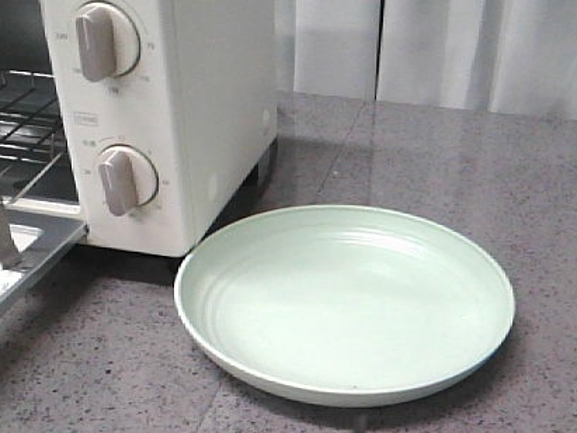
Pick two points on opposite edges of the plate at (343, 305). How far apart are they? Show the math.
True size ≈ 18.8 cm
Opposite edges: (177, 306), (513, 306)
Size in the image = 513 − 177 = 336 px
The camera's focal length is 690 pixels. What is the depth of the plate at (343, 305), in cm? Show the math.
Distance from the camera = focal length × true size ÷ size in the image = 690 × 18.8 ÷ 336 = 38.6 cm
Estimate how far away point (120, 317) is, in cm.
41.4
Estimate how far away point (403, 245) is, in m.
0.469
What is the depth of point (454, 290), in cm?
43.6
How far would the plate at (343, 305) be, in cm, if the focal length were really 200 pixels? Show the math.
Distance from the camera = focal length × true size ÷ size in the image = 200 × 18.8 ÷ 336 = 11.2 cm
